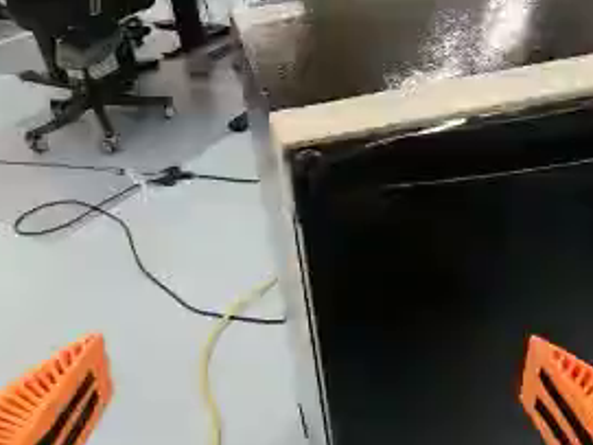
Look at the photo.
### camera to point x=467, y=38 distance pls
I'd estimate 0.422 meters.

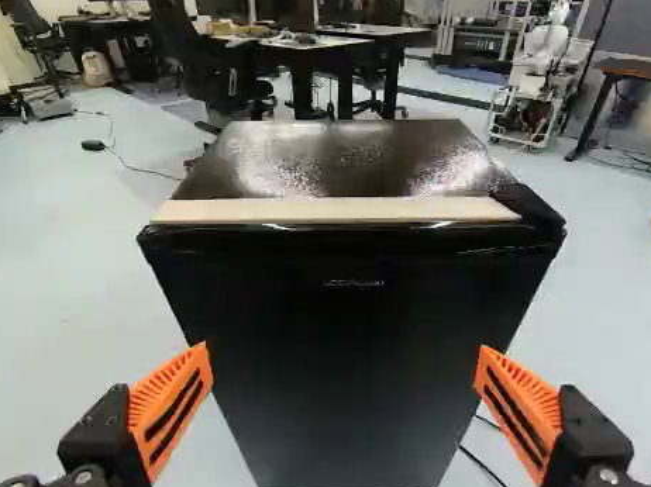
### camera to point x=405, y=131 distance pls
I'd estimate 0.628 meters.

